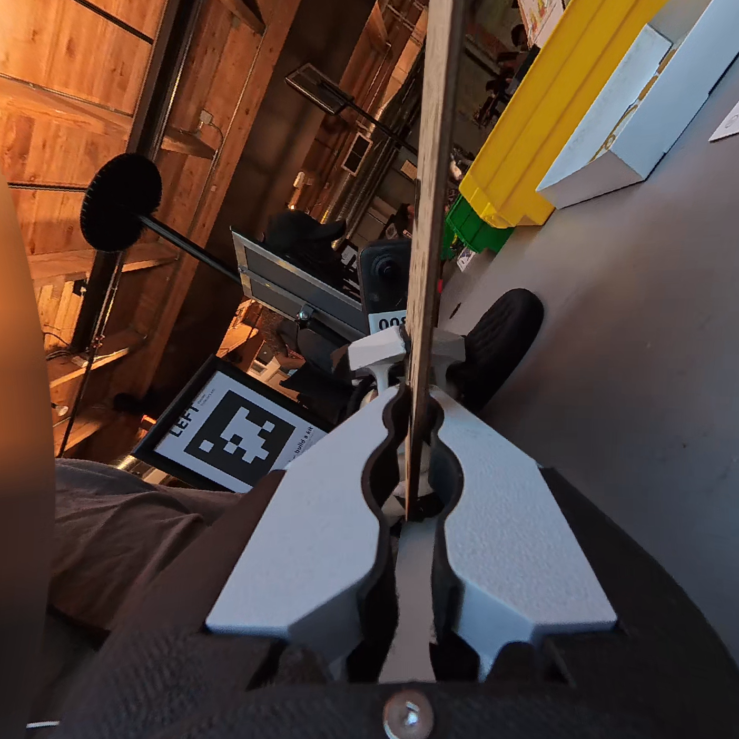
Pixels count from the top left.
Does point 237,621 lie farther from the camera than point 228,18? nope
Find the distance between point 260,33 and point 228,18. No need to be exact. 0.3 m
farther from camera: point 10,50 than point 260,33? nope
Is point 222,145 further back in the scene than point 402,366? yep
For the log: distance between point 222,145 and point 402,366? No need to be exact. 5.5 m
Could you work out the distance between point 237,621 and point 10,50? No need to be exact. 4.1 m
